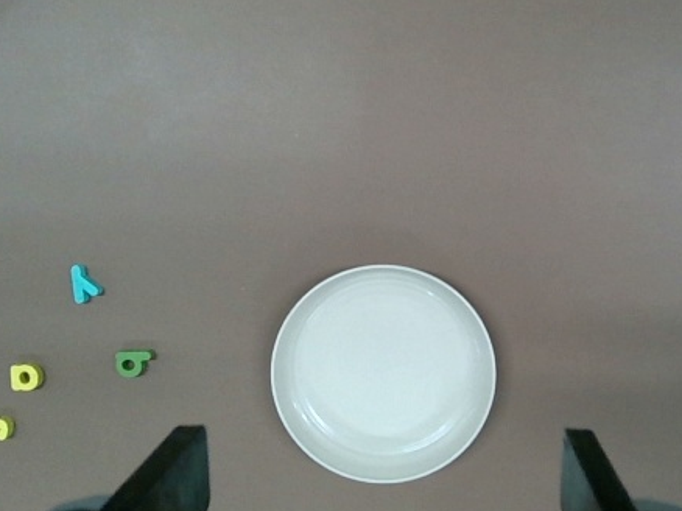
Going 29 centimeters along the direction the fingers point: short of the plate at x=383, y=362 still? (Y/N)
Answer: Y
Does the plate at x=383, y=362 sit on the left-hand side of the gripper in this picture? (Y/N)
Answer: Y
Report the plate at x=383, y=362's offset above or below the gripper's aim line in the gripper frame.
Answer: down 11.1 centimeters
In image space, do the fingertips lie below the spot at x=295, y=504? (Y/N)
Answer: N
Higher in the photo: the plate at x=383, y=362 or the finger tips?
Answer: the plate at x=383, y=362
